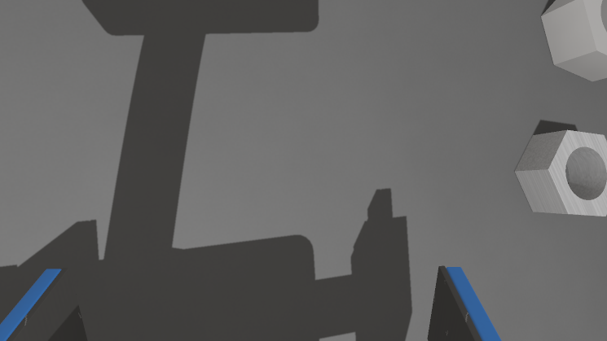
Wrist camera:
Input: Tell me how to nudge the arm so it's aiming right at the nut @ (587, 32).
Output: 0.126 m to the right and 0.055 m up.
Input: Am I supposed to move up or down in my camera frame to point at pixel (417, 28)?
Output: Up.
Input: The distance from the gripper fingertips to the nut @ (583, 169) is what?
Output: 0.148 m.
